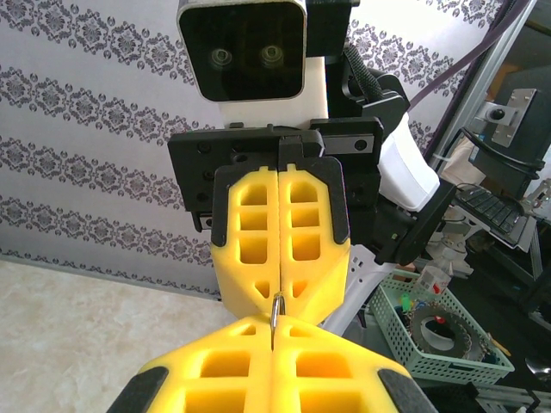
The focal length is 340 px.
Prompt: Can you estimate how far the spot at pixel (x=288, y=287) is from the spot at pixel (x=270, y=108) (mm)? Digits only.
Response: 90

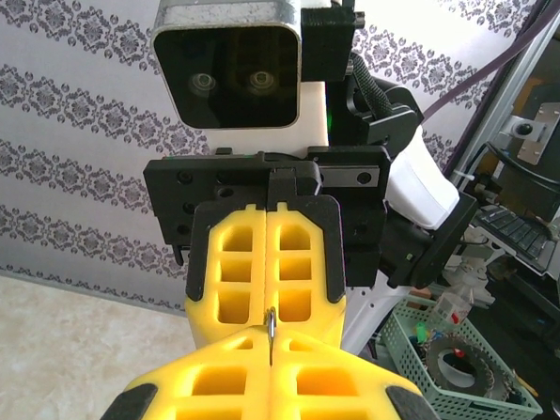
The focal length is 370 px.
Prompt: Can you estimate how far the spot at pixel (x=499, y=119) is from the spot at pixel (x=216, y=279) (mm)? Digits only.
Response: 755

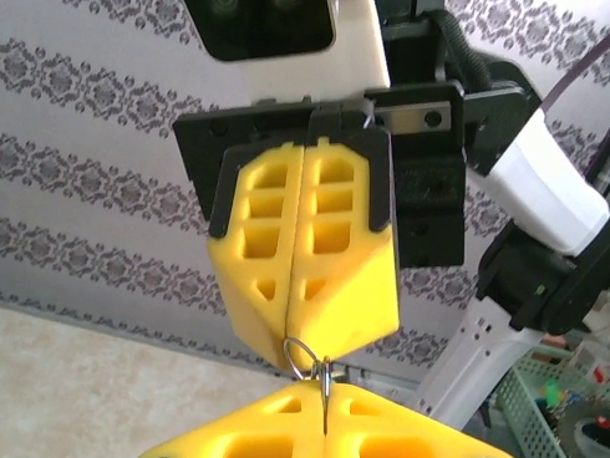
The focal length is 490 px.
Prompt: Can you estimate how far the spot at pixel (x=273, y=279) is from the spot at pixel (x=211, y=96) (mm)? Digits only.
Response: 607

